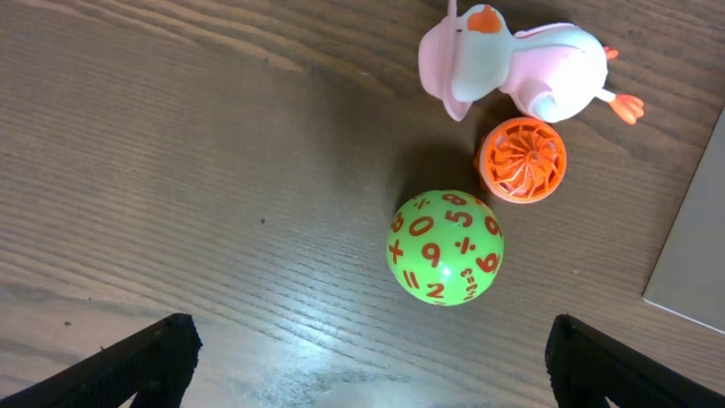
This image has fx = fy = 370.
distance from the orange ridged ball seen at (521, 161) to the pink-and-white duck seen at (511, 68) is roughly 53 millimetres
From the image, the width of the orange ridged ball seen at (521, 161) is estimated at 52 millimetres.
